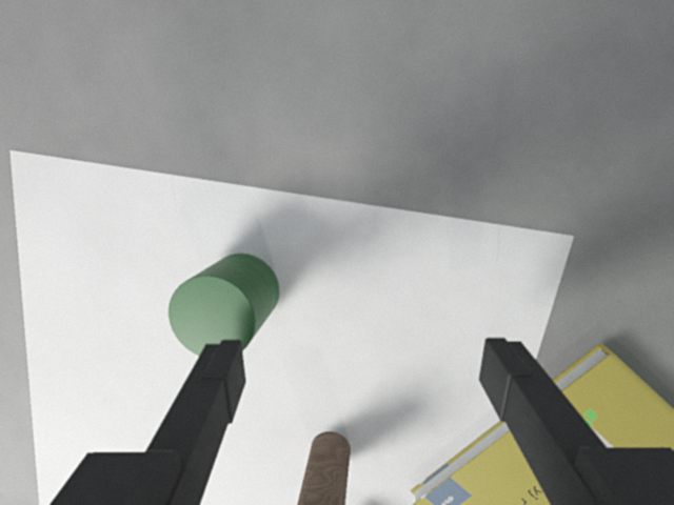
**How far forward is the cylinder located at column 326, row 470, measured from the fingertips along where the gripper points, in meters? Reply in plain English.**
Close to 0.009 meters.

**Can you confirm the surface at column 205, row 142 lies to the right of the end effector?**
No.

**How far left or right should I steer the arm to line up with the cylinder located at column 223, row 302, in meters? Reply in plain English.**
About 0.059 meters left, I think.

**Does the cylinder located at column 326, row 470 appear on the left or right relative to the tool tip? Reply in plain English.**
I'd say left.

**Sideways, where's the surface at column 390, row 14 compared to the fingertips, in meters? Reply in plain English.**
For the surface at column 390, row 14: 0.013 meters right.

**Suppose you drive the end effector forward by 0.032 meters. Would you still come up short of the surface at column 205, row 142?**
Yes.

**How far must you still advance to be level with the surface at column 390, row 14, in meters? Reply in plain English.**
Roughly 0.061 meters ahead of the tips.

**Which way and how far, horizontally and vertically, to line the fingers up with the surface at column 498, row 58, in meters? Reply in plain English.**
0.060 meters right and 0.119 meters up, then it's aligned.

